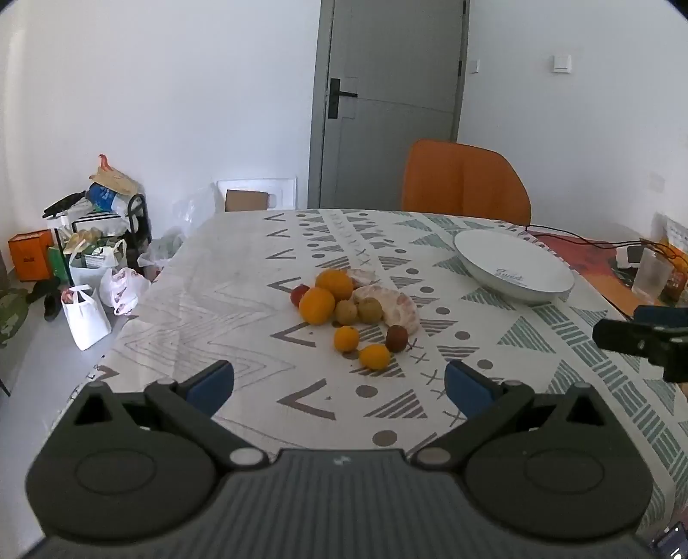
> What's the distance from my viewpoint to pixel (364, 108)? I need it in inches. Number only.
63.6
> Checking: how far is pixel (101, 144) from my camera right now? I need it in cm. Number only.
139.8
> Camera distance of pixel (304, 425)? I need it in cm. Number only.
22.5
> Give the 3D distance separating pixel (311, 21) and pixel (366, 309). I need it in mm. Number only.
1783
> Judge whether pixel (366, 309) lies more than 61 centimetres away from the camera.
No.
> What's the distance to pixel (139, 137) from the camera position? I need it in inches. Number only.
57.2
